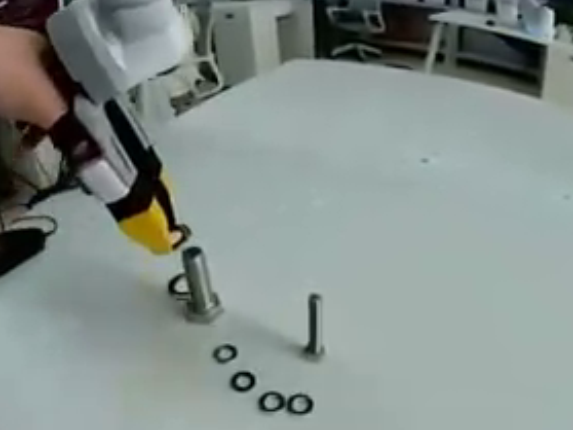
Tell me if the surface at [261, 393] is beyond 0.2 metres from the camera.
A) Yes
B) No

A

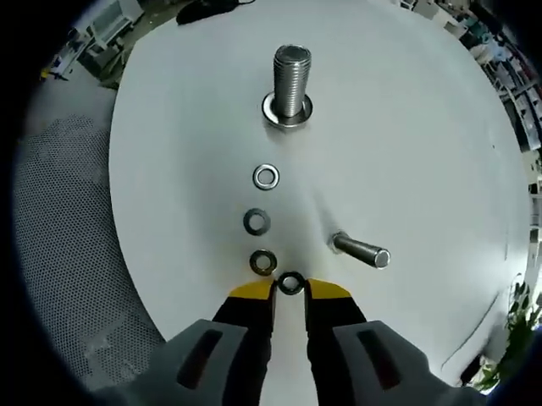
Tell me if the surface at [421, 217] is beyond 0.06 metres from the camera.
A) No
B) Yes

B

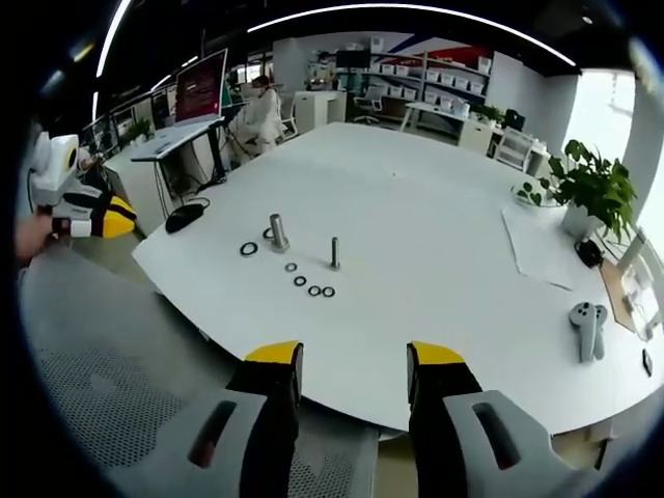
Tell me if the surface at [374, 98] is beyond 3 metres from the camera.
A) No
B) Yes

B

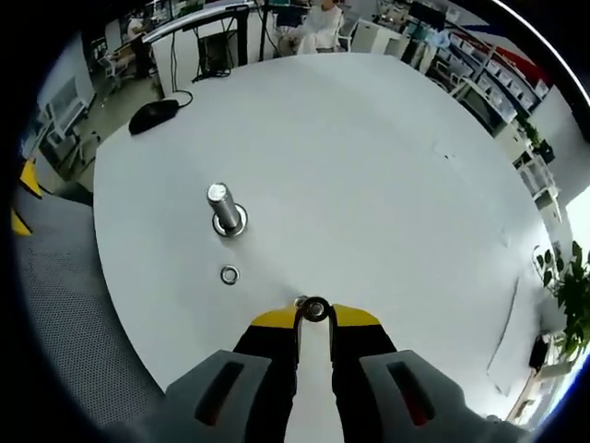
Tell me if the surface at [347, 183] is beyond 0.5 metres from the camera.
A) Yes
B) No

B

